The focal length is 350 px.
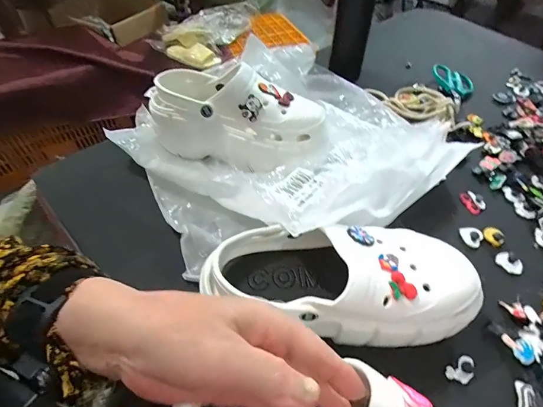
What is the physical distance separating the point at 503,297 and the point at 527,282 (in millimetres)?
41

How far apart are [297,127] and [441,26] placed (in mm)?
596

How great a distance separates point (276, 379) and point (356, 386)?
0.066 meters

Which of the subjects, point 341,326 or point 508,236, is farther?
point 508,236

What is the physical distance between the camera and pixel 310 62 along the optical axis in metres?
0.617

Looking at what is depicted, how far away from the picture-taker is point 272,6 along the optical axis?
6.655 feet

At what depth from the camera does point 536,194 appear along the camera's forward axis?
18.35 inches

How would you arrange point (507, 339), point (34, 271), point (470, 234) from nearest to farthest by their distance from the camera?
point (34, 271) → point (507, 339) → point (470, 234)

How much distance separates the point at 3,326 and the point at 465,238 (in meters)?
0.453

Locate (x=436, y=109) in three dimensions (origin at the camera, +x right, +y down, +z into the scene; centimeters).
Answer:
(27.7, -15.7, 57.9)

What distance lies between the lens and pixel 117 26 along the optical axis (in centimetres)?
189.5

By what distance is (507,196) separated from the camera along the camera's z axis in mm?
477

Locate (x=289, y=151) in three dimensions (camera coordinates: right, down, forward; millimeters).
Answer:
(25, -69, 473)

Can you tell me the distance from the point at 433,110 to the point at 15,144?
5.829 ft

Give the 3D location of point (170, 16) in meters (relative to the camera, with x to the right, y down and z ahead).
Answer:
(-0.591, -1.104, 2.117)

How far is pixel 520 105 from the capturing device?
0.624 metres

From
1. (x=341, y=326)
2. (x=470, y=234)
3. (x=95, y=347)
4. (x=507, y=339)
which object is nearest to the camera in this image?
(x=95, y=347)

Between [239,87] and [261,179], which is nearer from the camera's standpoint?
[261,179]

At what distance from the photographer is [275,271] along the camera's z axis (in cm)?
33.6

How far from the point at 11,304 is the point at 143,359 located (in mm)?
105

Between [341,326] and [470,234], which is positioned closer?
[341,326]

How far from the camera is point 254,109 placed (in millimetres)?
453

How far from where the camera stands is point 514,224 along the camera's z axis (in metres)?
0.447
